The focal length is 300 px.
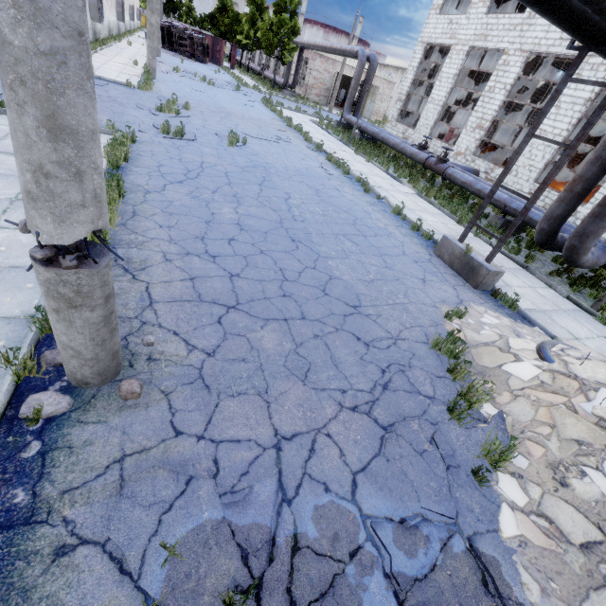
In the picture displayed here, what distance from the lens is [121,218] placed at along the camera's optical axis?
565 centimetres

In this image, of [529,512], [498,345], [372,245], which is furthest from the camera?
[372,245]

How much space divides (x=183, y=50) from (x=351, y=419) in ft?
175

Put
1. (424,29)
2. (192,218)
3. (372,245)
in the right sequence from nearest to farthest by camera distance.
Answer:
1. (192,218)
2. (372,245)
3. (424,29)

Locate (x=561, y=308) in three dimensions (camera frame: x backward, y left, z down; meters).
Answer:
(-8.19, -7.00, 0.14)

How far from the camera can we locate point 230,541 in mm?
2424

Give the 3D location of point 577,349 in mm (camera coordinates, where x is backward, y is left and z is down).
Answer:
(-5027, -4548, 778)

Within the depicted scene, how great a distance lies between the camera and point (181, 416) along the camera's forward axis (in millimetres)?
3092

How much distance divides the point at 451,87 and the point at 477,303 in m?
20.4

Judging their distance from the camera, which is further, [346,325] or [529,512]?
[346,325]

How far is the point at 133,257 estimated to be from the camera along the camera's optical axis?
4863 mm

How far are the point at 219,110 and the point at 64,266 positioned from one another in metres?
18.3

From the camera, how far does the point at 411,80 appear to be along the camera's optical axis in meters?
23.4

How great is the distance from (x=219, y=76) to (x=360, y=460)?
132ft

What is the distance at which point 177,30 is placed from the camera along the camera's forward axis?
39250mm

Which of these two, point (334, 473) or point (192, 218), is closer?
point (334, 473)

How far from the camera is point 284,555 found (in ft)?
7.89

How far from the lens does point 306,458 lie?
3105 millimetres

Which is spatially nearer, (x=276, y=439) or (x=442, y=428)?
(x=276, y=439)

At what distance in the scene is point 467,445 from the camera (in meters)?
3.74

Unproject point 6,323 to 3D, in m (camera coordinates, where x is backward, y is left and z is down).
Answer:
(-3.36, 3.29, 0.23)

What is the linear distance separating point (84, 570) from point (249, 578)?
1140 millimetres

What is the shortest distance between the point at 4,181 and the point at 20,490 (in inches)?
231
